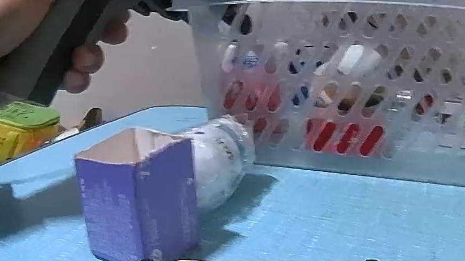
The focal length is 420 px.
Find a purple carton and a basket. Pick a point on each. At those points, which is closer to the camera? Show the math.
Purple carton: pixel (138, 187), depth ≈ 15.5 cm
Basket: pixel (373, 78), depth ≈ 25.5 cm
Comparison: 15.5 < 25.5
Answer: purple carton
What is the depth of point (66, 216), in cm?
22.8
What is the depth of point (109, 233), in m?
0.169
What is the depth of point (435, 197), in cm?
24.9
